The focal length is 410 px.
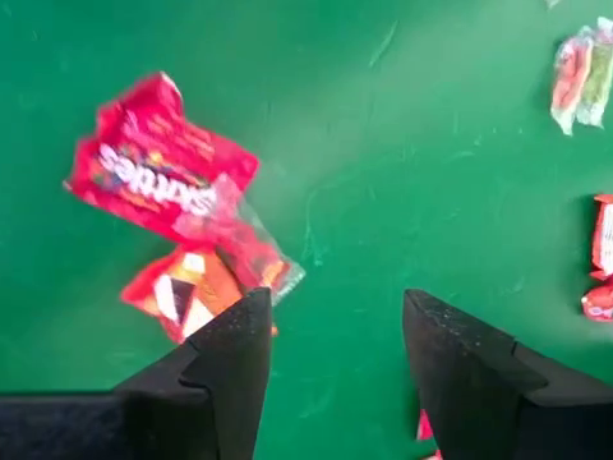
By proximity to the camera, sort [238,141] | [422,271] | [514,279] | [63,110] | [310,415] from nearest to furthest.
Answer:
[63,110] → [238,141] → [310,415] → [422,271] → [514,279]

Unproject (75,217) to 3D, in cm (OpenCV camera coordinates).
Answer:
(-11.1, -0.6, 19.6)

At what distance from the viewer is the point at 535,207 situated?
0.324 meters

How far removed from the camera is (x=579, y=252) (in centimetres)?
35.2

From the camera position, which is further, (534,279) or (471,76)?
(534,279)

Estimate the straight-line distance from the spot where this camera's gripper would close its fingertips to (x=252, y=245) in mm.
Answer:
125

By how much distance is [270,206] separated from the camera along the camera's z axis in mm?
236

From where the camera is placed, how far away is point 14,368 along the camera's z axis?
194 mm

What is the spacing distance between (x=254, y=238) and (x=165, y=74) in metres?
0.095

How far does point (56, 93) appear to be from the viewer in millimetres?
186

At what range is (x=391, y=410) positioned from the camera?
292mm

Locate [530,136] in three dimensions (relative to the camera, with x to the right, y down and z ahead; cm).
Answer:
(16.8, -7.0, 31.1)

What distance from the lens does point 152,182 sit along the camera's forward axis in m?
0.198

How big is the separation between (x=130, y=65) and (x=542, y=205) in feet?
1.001

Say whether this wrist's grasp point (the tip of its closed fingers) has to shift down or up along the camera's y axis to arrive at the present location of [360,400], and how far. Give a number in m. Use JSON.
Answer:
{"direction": "down", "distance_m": 0.096}

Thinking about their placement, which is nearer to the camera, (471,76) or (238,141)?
(238,141)

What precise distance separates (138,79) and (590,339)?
420 millimetres

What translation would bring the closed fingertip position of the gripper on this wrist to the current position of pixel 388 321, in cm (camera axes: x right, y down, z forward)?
(4.7, 4.2, 17.1)

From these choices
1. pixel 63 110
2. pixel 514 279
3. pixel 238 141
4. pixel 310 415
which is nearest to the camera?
pixel 63 110

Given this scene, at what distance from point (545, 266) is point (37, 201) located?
1.166ft

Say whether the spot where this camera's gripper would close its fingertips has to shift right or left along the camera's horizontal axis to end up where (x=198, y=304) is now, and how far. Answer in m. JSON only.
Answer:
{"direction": "left", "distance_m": 0.060}

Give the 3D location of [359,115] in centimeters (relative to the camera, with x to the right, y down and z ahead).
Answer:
(3.2, -6.9, 25.1)

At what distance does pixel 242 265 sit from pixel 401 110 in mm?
140

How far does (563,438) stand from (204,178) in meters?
0.183

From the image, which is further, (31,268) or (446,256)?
(446,256)

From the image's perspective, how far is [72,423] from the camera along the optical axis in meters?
0.035

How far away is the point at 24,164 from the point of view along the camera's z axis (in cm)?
18.5
